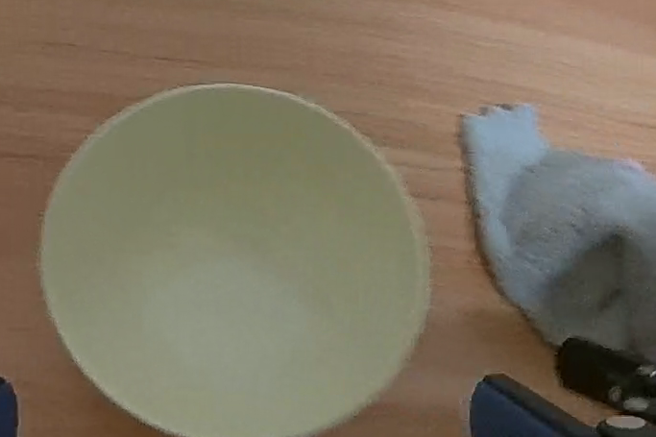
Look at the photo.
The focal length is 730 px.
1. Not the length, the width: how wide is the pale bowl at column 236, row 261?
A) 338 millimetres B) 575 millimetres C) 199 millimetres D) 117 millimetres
D
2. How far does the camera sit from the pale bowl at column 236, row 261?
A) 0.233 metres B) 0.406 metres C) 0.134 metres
A
